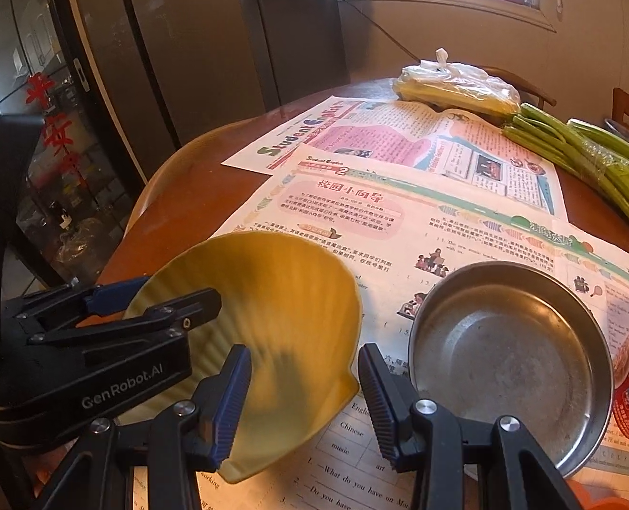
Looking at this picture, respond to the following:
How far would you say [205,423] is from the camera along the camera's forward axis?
0.066 meters

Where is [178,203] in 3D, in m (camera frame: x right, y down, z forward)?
(-0.143, -0.056, 0.285)

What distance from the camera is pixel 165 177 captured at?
424mm

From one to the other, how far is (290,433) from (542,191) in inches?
12.66

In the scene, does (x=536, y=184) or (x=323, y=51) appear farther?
(x=323, y=51)

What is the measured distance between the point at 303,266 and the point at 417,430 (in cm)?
11.5

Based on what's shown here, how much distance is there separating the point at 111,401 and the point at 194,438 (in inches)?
1.23

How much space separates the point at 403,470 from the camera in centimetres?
6.0

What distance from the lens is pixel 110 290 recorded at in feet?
0.483

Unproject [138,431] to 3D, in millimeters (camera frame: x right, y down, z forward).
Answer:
(-49, 49, 60)

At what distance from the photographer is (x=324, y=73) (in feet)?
3.179

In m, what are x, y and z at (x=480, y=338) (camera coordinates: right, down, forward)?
(0.098, 0.047, 0.147)

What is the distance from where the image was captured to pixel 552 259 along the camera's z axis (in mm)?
176

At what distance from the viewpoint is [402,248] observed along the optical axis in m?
0.202

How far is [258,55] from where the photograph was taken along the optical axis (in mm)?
649

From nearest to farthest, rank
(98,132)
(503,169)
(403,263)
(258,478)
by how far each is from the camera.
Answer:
(258,478), (403,263), (503,169), (98,132)

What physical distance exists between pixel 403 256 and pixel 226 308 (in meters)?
0.122

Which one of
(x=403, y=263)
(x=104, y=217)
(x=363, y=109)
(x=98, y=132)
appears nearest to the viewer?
(x=403, y=263)

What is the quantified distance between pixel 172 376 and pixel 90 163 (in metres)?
1.673

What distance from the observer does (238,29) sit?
0.580 m

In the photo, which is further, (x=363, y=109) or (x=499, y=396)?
(x=363, y=109)

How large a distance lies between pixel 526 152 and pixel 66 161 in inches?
66.15

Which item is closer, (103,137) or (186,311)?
(186,311)
